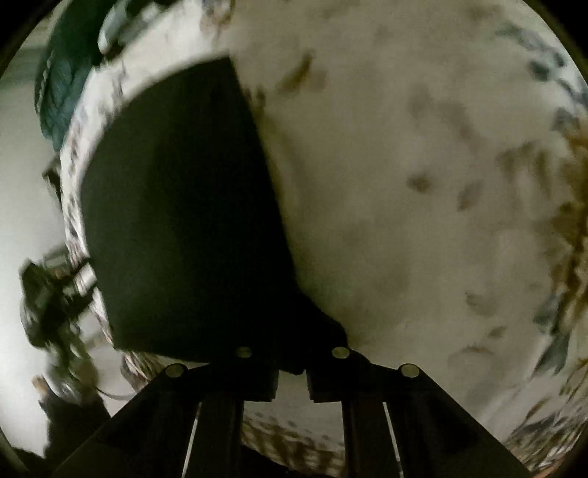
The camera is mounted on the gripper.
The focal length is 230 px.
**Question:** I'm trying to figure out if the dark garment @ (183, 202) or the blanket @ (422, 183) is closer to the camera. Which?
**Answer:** the blanket

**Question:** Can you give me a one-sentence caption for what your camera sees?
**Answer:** A black gripper hovers over a piece of dark cloth lying on pale, patterned fabric.

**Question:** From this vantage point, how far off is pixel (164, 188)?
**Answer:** approximately 4.5in

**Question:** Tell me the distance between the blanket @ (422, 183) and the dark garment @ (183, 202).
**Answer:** approximately 4.4in

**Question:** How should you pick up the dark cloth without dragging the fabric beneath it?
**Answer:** Pinch just the dark cloth by a loose edge and lift it gently, keeping the fingertips from catching the patterned fabric below.

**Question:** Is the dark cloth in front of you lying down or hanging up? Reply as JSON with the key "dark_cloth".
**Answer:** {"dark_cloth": "lying down"}

